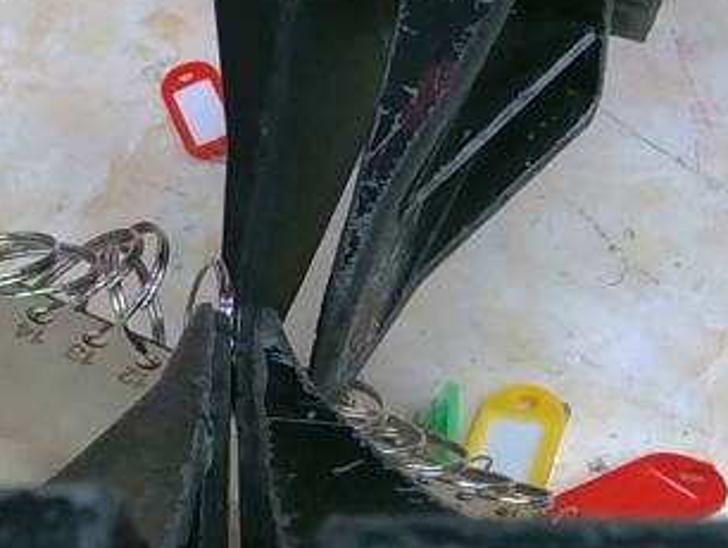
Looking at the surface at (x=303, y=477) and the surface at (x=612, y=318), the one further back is the surface at (x=612, y=318).
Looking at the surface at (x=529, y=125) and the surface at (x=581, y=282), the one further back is the surface at (x=581, y=282).
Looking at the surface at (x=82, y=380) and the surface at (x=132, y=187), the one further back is the surface at (x=132, y=187).
